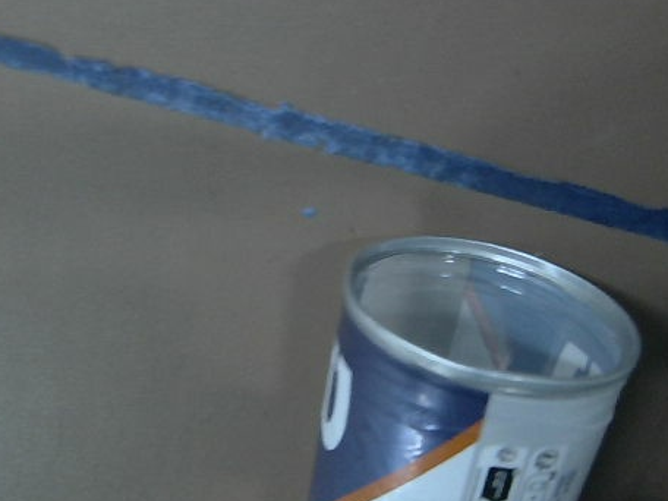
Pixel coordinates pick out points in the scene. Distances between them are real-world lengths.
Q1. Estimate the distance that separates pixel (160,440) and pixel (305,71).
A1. Approx. 150 millimeters

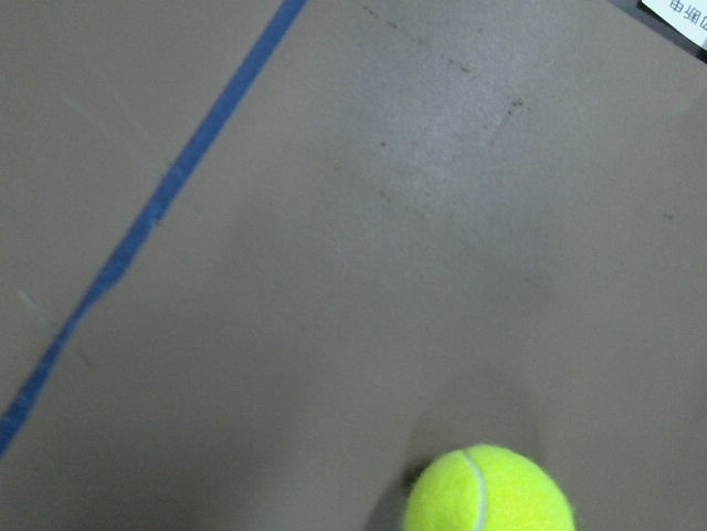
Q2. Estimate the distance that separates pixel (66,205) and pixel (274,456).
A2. Approx. 150 millimeters

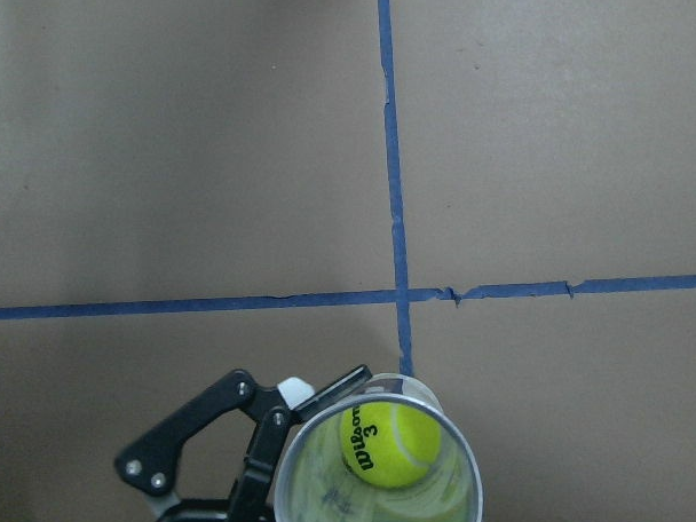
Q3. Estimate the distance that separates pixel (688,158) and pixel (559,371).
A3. Approx. 196 millimeters

